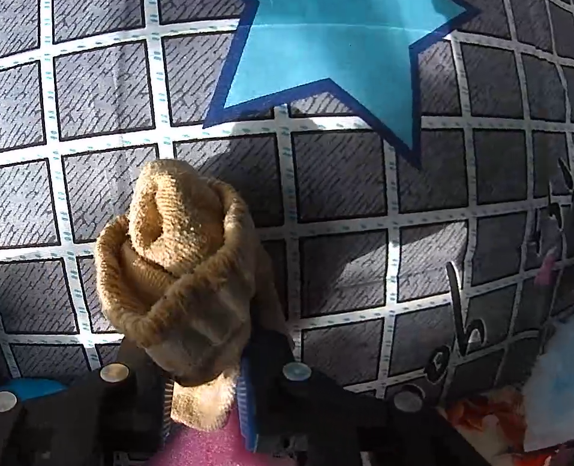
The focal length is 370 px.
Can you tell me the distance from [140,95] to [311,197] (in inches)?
2.90

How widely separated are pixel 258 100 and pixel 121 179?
0.190 feet

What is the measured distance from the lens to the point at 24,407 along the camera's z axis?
5.8cm

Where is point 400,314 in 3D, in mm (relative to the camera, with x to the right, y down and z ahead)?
(52, 36, 159)

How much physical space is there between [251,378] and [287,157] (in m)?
0.081

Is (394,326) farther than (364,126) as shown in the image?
Yes

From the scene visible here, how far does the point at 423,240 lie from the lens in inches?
6.02

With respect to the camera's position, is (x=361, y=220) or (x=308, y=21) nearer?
(x=308, y=21)

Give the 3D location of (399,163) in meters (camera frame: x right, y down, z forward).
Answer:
(0.046, -0.027, 0.144)

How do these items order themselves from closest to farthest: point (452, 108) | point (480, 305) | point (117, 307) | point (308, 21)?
point (117, 307) → point (308, 21) → point (452, 108) → point (480, 305)

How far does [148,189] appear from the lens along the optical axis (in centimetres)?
9.1

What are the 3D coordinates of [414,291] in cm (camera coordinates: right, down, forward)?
(5.8, 2.6, 15.8)

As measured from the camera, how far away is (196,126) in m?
0.125

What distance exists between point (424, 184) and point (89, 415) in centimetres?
14.3

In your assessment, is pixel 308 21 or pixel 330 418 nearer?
pixel 330 418

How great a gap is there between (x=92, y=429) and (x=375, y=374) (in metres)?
0.138

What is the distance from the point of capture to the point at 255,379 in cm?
8.1

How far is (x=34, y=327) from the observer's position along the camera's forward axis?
0.416 feet

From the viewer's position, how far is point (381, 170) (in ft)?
0.469

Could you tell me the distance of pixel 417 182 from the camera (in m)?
0.147

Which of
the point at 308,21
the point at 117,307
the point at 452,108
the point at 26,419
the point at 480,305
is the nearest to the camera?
the point at 26,419

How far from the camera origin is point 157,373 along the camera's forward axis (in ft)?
0.256

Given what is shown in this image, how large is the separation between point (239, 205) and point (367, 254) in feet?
0.232
